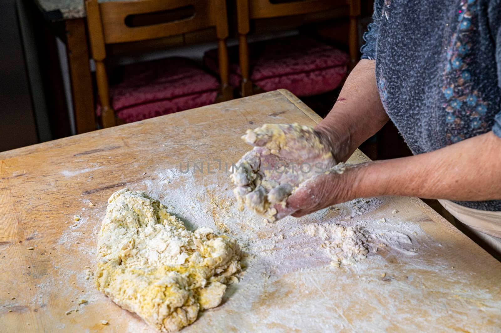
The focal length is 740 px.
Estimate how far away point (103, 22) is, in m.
1.878
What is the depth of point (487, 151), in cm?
99.4
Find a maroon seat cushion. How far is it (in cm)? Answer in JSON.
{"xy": [288, 65], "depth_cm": 218.7}
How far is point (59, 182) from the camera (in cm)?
131.6
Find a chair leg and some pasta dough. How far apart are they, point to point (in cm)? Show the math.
Chair leg: pixel (104, 96), depth ≈ 200.4 cm
Pasta dough: pixel (161, 262), depth ≈ 108.0 cm
Gap in the image plane ≈ 42.3 cm
Depth gap = 200.4 - 108.0 = 92.4 cm
Total distance = √(gap in the image plane² + depth gap²) = √(42.3² + 92.4²) = 101.6 cm
